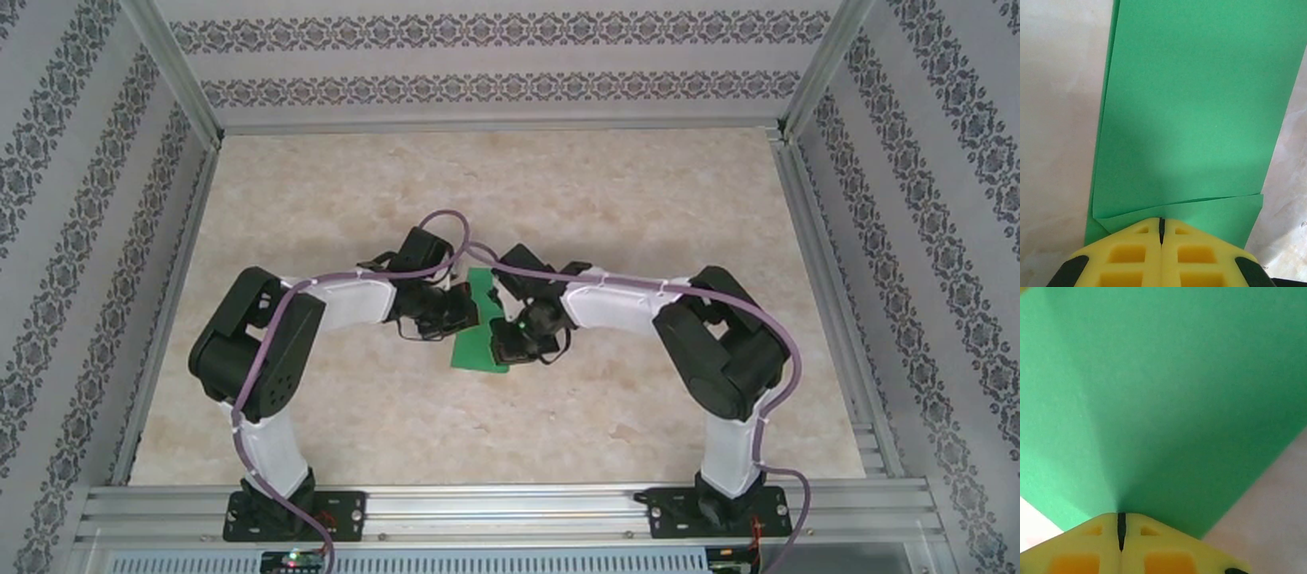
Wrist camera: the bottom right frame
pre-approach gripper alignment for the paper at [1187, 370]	Right 1 cm, up 5 cm
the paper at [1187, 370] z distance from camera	7 cm
